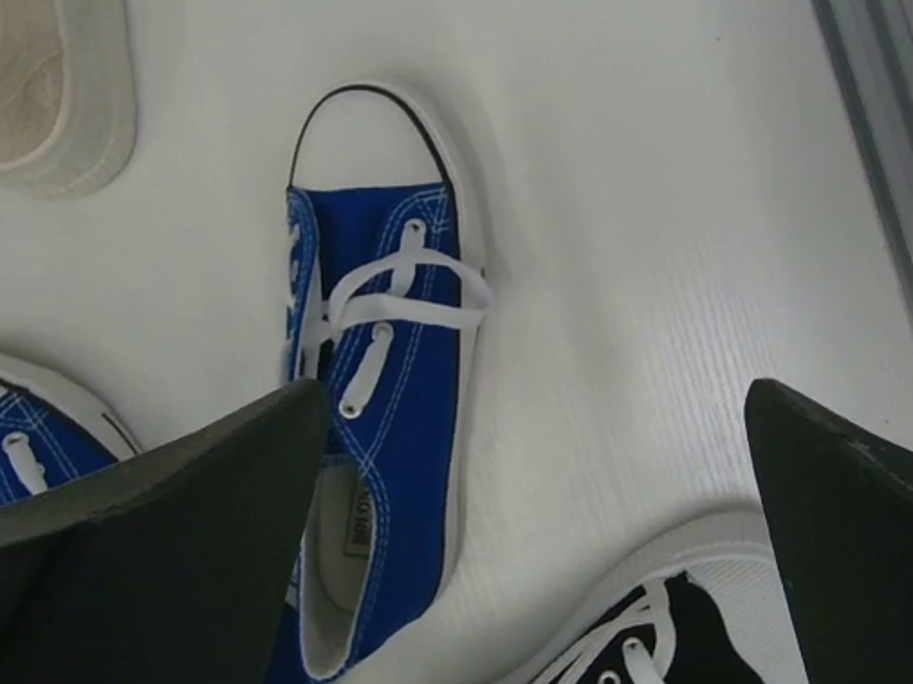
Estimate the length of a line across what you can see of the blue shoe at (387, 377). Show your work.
Real size ≈ 23.6 cm
Endpoints: (385, 642), (391, 90)
Size in pixels = √((391 − 385)² + (642 − 90)²) = 552 px
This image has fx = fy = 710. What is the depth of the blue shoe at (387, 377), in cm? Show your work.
Depth = focal length × real size ÷ size in pixels = 710 × 23.6 ÷ 552 = 30.4 cm
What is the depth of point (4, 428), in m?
0.316
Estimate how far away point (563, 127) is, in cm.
34.9
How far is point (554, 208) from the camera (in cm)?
34.8
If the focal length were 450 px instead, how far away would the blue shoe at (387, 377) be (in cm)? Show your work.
Depth = focal length × real size ÷ size in pixels = 450 × 23.6 ÷ 552 = 19.2 cm
